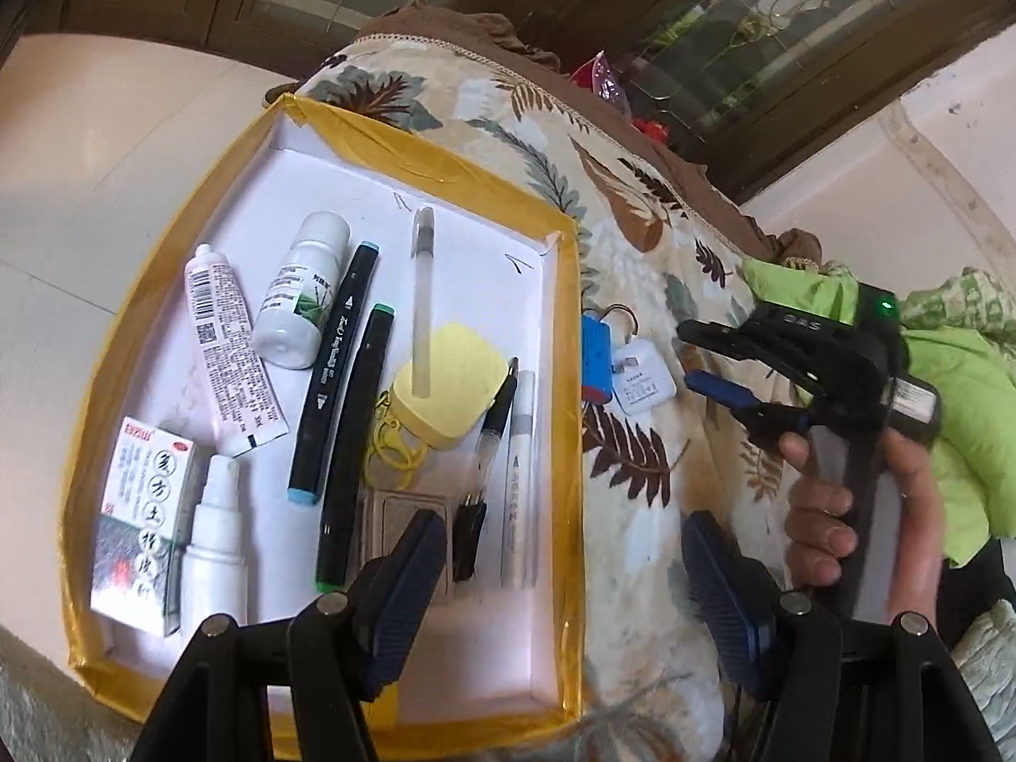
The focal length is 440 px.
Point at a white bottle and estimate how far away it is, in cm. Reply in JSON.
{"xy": [303, 293], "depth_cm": 16.4}
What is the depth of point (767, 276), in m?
0.564
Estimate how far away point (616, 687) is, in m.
0.217
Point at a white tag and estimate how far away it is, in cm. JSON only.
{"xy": [643, 382], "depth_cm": 31.5}
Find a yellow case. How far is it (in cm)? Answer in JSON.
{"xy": [441, 391], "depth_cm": 20.7}
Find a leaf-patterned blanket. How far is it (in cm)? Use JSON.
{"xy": [639, 218], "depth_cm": 42.2}
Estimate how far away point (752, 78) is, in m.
0.818
